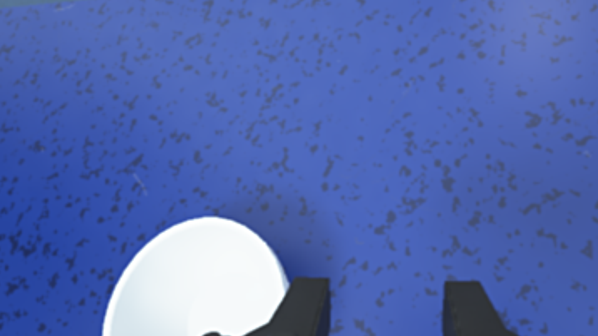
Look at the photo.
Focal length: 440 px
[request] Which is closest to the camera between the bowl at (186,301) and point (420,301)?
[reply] point (420,301)
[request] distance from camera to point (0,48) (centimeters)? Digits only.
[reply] 37.8
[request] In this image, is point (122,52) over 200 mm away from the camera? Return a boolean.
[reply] true
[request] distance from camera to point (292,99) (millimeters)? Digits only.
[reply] 255
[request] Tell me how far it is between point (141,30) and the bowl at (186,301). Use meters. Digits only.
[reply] 0.195
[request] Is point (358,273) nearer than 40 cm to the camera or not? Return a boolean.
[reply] true
